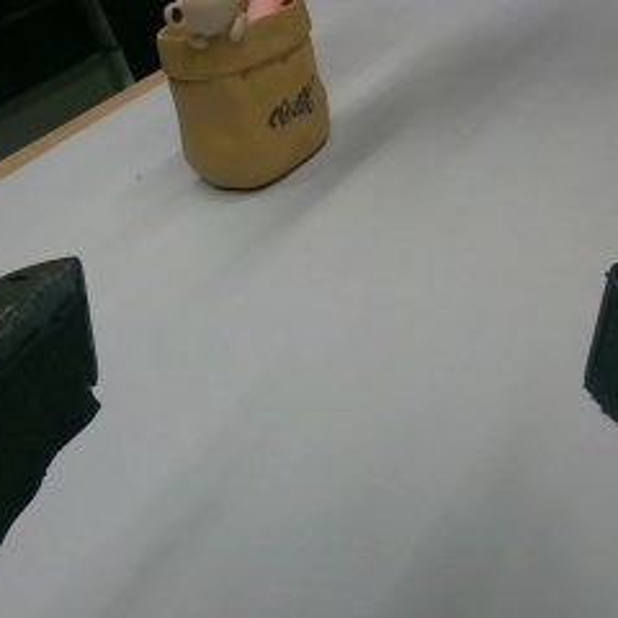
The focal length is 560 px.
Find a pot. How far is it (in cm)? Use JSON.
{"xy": [248, 99], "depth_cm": 26.6}
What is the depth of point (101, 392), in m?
0.210
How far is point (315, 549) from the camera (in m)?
0.147
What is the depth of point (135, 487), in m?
0.174
